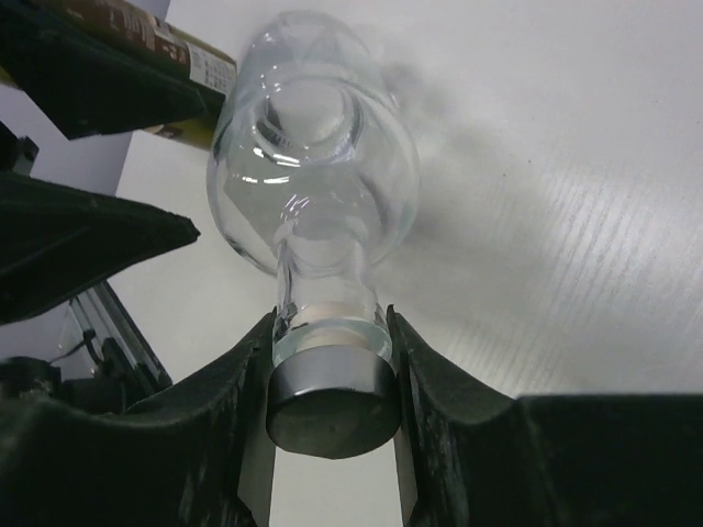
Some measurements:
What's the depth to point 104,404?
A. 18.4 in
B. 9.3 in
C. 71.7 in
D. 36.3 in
A.
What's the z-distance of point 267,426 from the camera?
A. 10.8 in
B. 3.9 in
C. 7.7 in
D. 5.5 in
B.
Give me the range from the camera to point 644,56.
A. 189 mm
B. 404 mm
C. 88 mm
A.
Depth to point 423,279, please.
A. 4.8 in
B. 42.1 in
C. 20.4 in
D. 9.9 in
D.
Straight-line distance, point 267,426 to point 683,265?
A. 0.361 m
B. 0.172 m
B.
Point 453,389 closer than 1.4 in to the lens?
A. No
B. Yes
A.
